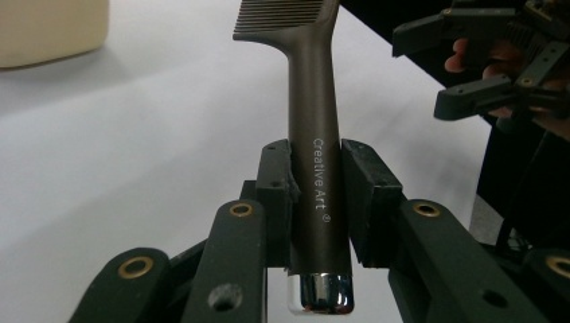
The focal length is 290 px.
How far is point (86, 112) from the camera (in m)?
0.179
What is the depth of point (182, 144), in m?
0.195
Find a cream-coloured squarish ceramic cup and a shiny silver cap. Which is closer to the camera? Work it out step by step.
Cream-coloured squarish ceramic cup: at (53, 30), depth ≈ 16.5 cm
Shiny silver cap: at (321, 295), depth ≈ 7.6 cm
Compare the depths: 7.6 < 16.5
Closer: shiny silver cap
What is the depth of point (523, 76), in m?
0.177
